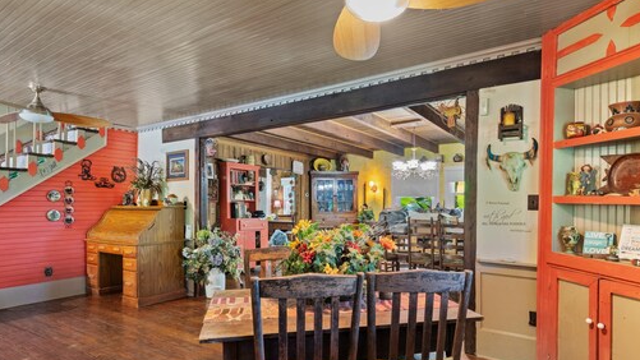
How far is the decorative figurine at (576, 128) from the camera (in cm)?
262.7
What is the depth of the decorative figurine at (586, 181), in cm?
263.1
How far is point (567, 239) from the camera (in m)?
2.72
